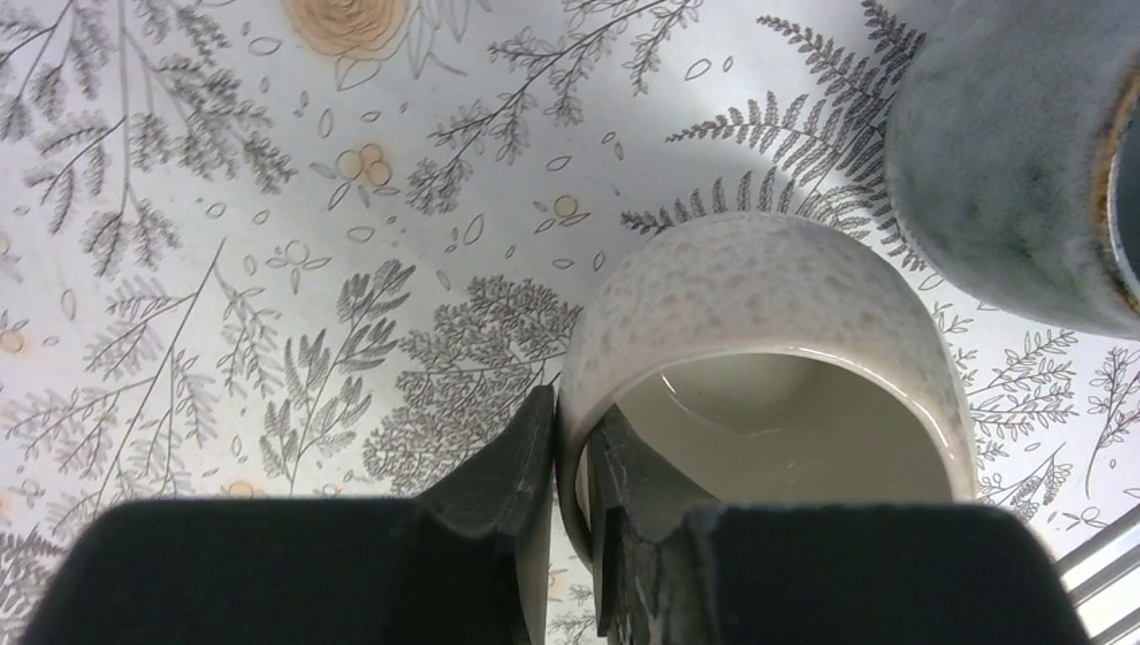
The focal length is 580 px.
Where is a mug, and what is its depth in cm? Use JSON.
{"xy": [757, 343], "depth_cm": 10.1}
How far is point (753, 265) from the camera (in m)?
0.115
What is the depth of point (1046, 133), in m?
0.110
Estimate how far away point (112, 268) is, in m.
0.201
